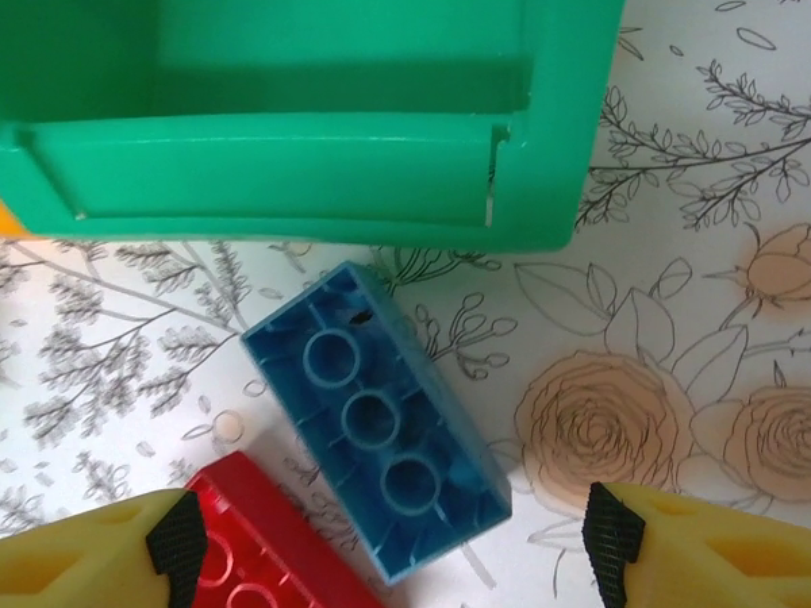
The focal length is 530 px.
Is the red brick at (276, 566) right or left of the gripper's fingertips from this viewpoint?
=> left
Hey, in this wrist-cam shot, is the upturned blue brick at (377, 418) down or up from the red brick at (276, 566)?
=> up
